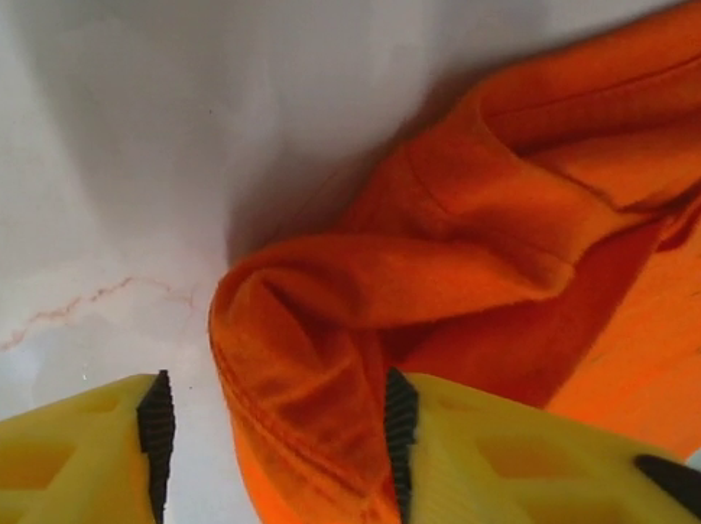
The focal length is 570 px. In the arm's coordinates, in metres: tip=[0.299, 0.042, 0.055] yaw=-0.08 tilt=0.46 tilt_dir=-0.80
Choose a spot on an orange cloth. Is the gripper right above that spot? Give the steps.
Orange cloth: at (532, 254)
Spot straight below the gripper: (250, 333)
Error right in the image ≈ 0.064 m
Error up in the image ≈ -0.004 m
Image right, in the arm's axes = (cos(yaw), sin(yaw)) = (cos(-0.08), sin(-0.08)) = (0.997, -0.080)
Image up, in the arm's axes = (-sin(yaw), cos(yaw)) = (0.080, 0.997)
Move = error right × image right + error up × image up = 0.064 × (0.997, -0.080) + (-0.004) × (0.080, 0.997) = (0.063, -0.009) m
Target = tip + move = (0.299, 0.042) + (0.063, -0.009) = (0.362, 0.033) m
Distance to move = √(0.063² + (-0.009)²) = 0.064 m
Lined up (within 0.02 m)? 0.064 ≥ 0.02, so no
